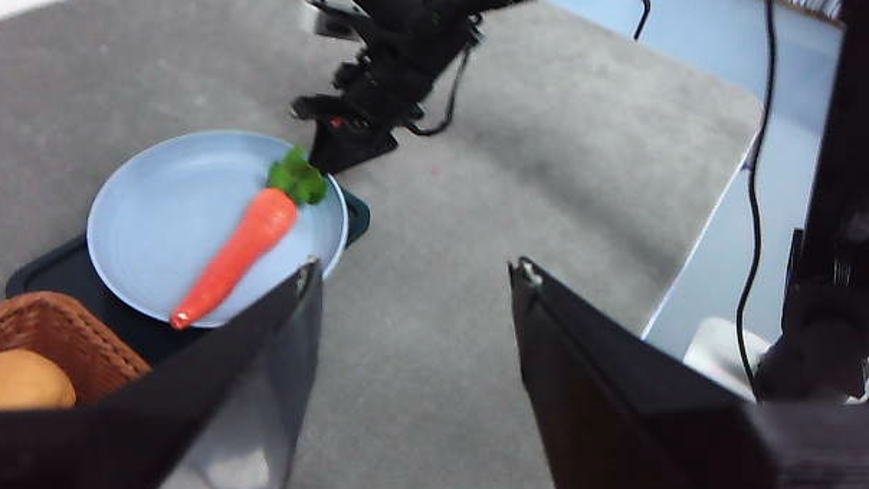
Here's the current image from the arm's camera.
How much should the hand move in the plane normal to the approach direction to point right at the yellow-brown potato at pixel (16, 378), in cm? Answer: left: 23.7 centimetres and down: 19.0 centimetres
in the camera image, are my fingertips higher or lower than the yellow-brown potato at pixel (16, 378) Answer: higher
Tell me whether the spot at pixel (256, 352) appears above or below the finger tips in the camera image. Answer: below
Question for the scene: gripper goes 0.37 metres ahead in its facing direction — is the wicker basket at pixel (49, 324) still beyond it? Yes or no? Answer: no
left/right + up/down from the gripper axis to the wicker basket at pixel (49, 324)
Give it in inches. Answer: left: 9.7 inches and down: 7.5 inches
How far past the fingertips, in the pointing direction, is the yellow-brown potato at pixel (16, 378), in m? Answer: 0.199 metres
